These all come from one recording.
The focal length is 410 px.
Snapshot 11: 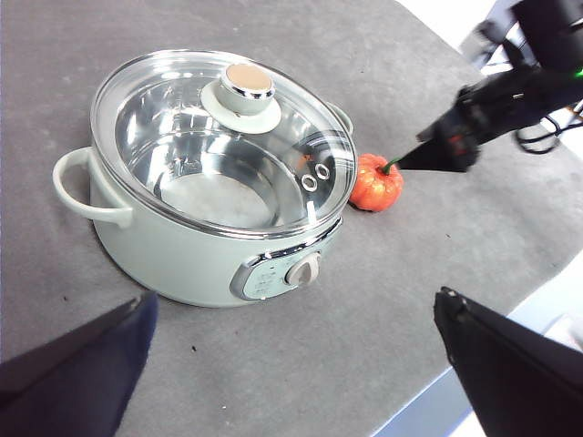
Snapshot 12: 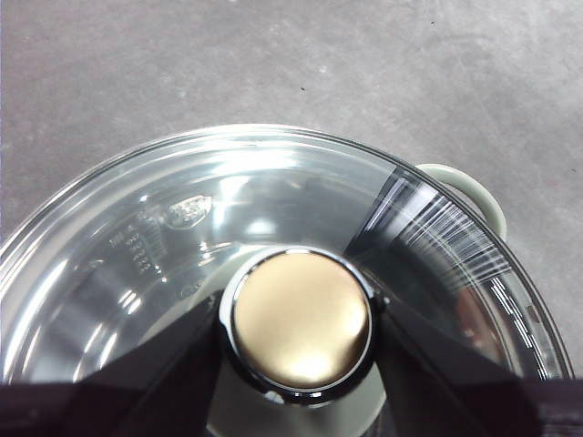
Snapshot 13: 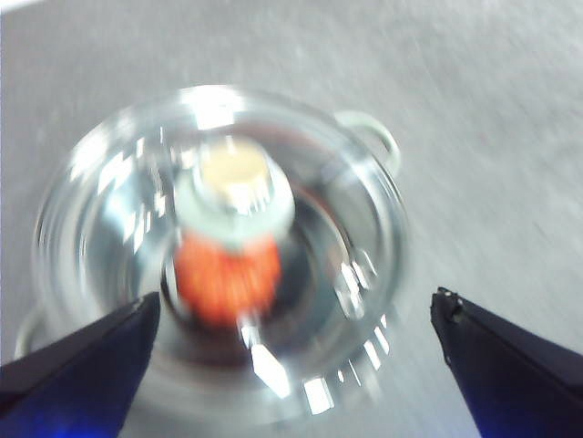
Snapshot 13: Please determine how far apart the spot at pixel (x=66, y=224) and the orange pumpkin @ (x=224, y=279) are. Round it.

about 0.11 m

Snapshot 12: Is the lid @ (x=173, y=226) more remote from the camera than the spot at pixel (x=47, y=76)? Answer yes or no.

no

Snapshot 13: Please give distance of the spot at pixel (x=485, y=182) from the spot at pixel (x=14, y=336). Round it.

about 0.51 m

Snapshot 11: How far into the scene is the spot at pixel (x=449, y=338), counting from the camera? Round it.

about 0.12 m

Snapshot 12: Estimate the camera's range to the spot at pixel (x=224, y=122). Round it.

about 0.40 m

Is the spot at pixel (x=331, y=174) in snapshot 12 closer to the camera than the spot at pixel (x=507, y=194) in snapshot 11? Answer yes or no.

yes

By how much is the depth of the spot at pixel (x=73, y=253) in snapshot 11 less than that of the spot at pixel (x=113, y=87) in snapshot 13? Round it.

0.10 m

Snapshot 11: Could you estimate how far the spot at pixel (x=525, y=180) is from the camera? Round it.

about 0.76 m

